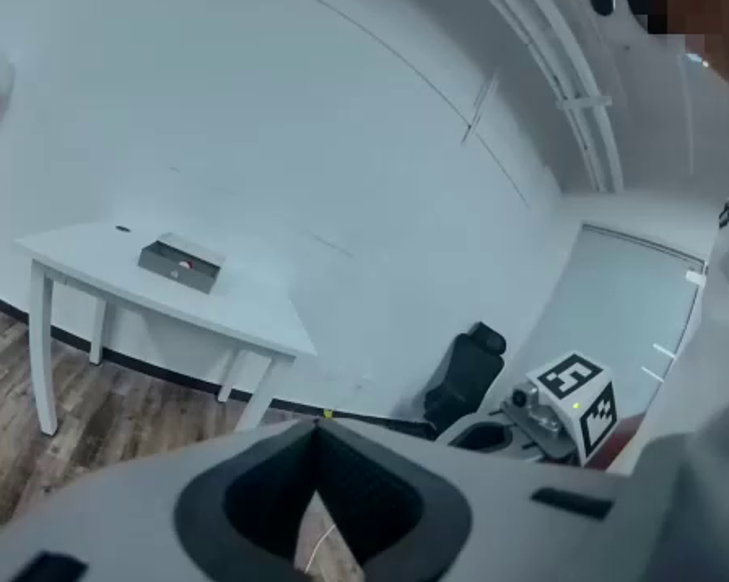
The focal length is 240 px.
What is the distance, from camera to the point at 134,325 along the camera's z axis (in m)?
0.75

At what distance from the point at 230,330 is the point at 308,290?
0.59m

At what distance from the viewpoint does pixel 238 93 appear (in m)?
0.70

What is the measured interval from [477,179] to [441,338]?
0.93 meters

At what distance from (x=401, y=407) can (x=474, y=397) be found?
0.47 meters

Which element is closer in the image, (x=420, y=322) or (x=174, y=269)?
(x=174, y=269)

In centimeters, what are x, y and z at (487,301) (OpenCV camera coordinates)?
(79.9, 6.3, 157.1)

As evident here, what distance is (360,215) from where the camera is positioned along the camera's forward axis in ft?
3.43

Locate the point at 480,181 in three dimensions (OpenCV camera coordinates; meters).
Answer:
(0.650, -0.596, 1.280)

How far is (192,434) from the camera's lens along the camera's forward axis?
29.14 inches

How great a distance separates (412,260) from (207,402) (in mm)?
1214

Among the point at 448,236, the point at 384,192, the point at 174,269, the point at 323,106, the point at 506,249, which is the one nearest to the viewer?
the point at 174,269

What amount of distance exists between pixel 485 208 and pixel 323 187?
944 mm

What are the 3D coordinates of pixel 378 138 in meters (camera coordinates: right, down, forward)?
(0.079, -0.649, 0.978)

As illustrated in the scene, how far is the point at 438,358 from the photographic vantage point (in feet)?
5.04

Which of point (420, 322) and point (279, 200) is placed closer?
point (279, 200)

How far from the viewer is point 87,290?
297 mm

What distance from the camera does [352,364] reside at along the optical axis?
1.27 meters

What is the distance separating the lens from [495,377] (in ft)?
5.12

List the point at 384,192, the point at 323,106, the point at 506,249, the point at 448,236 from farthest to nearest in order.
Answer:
the point at 506,249
the point at 448,236
the point at 384,192
the point at 323,106

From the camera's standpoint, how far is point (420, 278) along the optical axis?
128.2 centimetres

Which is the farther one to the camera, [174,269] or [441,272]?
[441,272]

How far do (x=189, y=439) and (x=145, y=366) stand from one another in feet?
1.34
